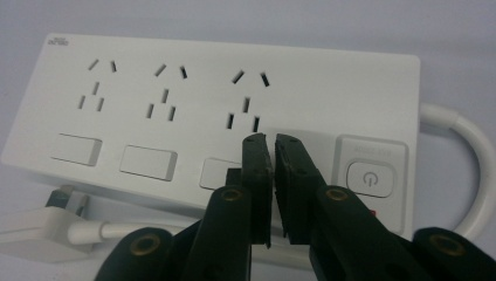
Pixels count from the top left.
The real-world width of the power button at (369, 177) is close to 18 mm.
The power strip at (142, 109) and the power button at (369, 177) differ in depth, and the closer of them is the power button.
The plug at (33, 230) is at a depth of 117 mm.
